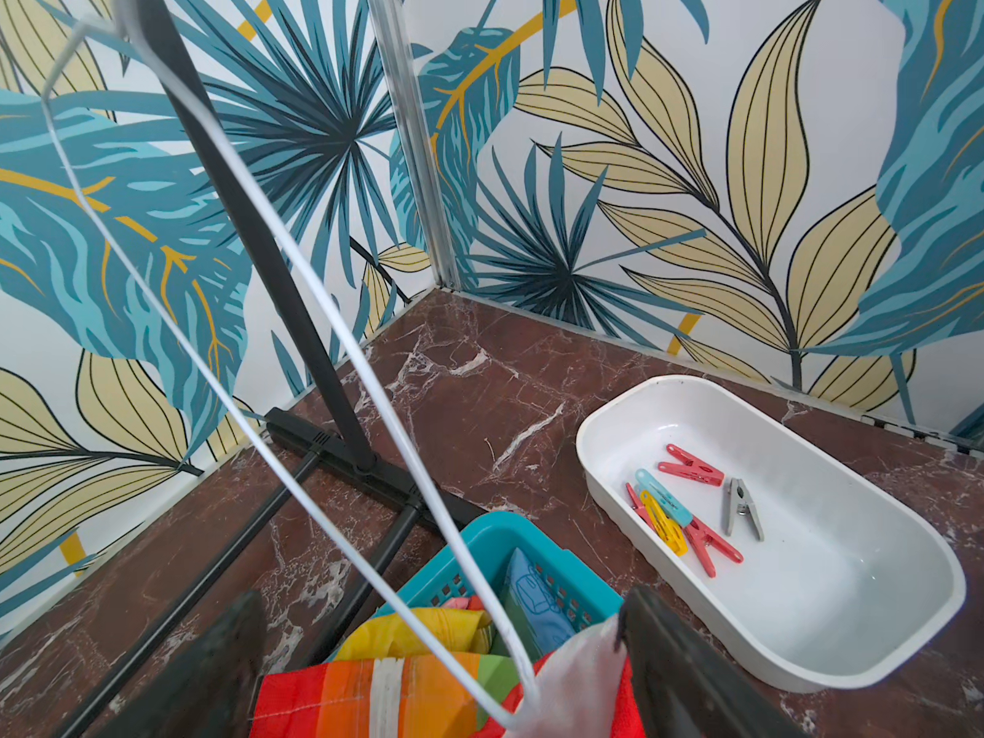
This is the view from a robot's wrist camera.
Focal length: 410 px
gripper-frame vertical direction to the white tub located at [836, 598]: down
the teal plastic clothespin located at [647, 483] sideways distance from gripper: right by 194 mm
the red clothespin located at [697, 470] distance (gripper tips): 410 mm
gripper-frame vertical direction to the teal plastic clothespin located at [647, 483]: down
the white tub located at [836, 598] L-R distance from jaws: right by 311 mm
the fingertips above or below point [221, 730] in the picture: above
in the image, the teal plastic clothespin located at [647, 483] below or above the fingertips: above
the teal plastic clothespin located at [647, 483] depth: 393 mm
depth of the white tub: 326 mm
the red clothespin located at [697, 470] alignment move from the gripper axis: right by 254 mm, down by 184 mm
